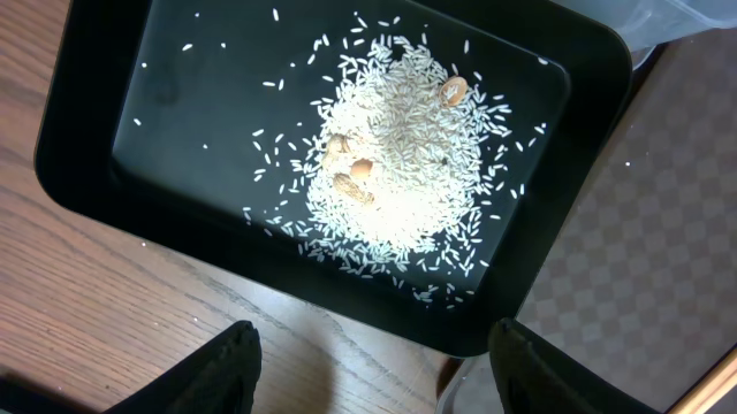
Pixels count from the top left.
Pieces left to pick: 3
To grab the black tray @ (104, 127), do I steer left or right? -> Left
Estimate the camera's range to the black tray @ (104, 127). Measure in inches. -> 8.7 inches
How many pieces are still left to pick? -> There are 3 pieces left to pick.
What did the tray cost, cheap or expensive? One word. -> Unknown
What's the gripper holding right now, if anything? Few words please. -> Nothing, it's empty
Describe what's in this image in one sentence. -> A black tray on a wooden surface holds a pile of white rice-like grains with a few brown nut-like pieces in it, and two dark gripper fingers show at the bottom edge.
